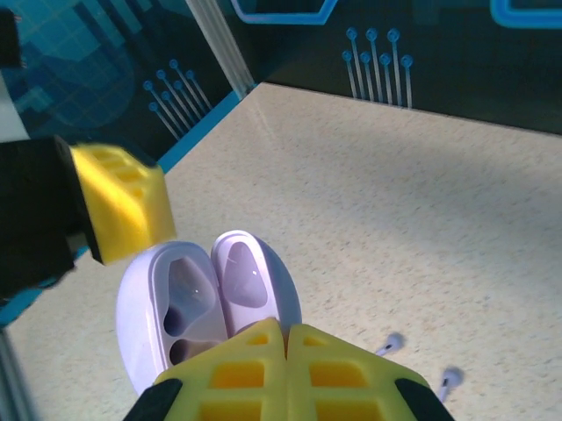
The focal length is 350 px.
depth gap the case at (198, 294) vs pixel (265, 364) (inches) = 1.2
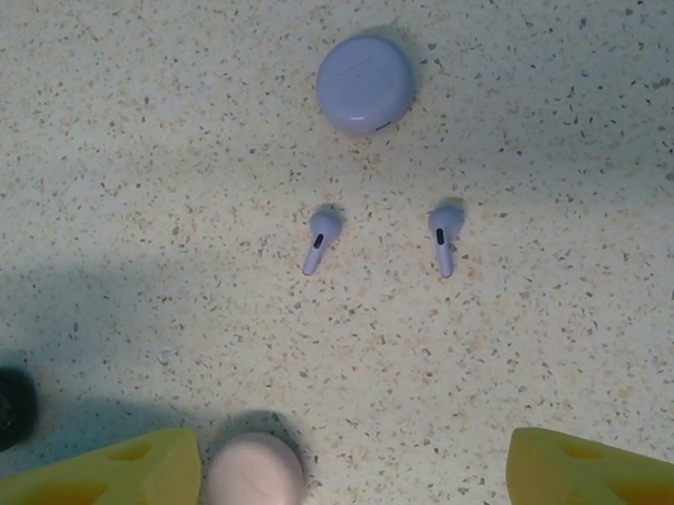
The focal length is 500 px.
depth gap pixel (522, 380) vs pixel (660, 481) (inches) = 6.1
